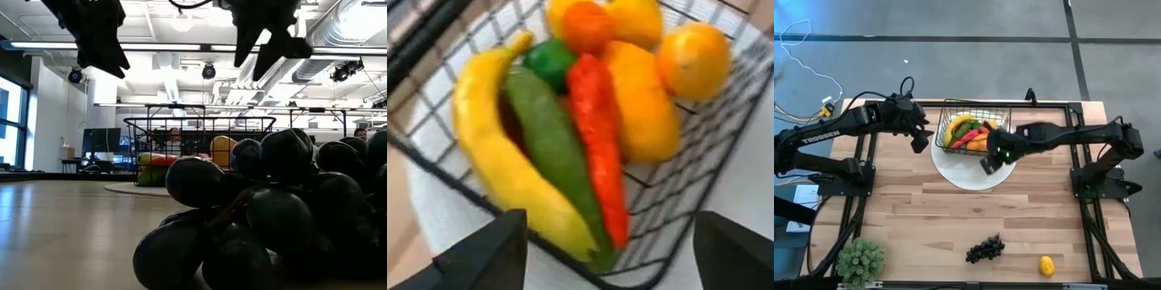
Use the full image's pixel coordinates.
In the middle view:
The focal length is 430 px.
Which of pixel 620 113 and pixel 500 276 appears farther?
pixel 620 113

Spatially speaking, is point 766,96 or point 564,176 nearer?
point 564,176

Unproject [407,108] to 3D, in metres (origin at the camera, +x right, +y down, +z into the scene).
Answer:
(-0.153, -0.032, 0.374)

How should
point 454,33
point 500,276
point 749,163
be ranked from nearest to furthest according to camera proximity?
1. point 500,276
2. point 749,163
3. point 454,33

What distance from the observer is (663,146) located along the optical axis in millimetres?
337

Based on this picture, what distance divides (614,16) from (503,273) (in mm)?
340

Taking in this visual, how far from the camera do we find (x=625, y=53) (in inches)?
14.08

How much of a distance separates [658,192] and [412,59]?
25.2 cm

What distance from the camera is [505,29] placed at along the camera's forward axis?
419 mm

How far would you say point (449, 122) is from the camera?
0.369 metres

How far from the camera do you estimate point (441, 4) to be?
1.368 feet

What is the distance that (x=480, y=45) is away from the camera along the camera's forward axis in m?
0.409

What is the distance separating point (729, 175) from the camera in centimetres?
36.2

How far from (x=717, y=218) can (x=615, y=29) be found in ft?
1.011

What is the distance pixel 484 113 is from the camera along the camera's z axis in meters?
0.320

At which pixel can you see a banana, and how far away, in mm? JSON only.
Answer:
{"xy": [509, 154], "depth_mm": 303}

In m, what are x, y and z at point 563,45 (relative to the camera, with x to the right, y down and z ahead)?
(-0.015, -0.087, 0.374)

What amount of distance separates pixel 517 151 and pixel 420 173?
97 mm
